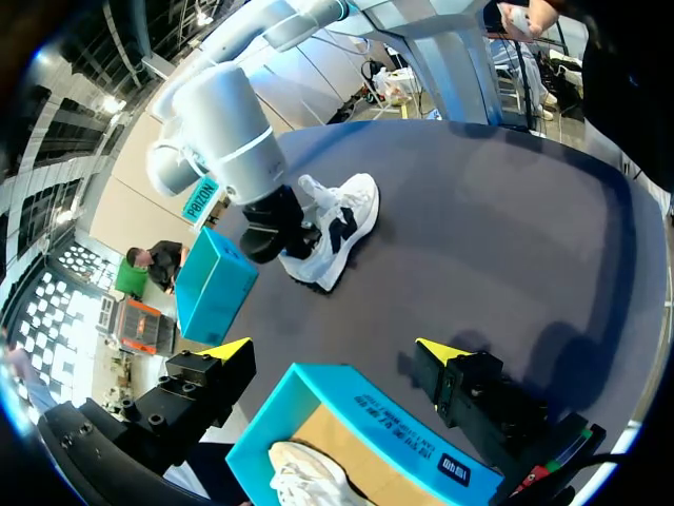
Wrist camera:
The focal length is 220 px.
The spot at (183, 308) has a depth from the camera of 0.672 m.
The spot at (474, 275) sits 0.313 m from the camera.
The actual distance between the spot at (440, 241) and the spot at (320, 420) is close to 0.407 m.
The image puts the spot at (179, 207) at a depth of 2.038 m.
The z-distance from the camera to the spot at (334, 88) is 2.169 m.
